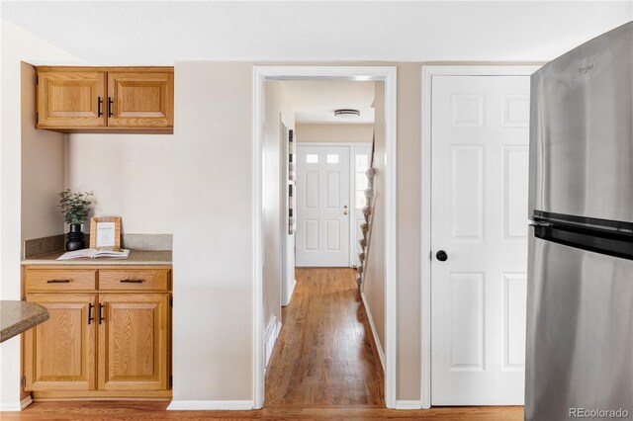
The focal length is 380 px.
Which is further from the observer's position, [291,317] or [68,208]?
[291,317]

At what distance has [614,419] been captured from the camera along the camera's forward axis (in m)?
0.78

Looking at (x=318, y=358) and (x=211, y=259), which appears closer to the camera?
(x=211, y=259)

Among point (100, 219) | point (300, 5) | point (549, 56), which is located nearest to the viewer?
point (300, 5)

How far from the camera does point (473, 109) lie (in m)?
2.38

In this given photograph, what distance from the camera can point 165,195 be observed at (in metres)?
2.90

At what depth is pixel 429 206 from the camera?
7.86 ft

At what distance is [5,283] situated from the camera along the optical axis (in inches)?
94.0

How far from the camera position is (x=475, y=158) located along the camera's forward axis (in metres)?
2.38

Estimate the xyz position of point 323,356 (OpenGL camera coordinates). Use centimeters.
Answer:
(6, -121, -314)

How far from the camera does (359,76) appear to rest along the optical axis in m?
2.41

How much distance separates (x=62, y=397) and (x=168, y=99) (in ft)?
6.77

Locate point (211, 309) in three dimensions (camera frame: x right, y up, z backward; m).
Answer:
(-0.67, -0.63, -2.40)

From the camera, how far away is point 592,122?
841mm

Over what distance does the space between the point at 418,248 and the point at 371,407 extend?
1.05 metres

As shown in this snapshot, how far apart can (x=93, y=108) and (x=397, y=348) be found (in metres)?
2.55

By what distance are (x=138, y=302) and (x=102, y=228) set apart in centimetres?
74

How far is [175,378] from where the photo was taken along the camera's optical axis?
240 centimetres

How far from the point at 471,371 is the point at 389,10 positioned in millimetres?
2155

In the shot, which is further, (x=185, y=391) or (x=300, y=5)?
(x=185, y=391)

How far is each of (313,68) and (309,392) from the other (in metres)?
2.14

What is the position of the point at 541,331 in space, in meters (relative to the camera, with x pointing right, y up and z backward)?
(0.61, -0.33, -1.03)

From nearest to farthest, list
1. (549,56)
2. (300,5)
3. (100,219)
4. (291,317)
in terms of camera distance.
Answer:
(300,5), (549,56), (100,219), (291,317)
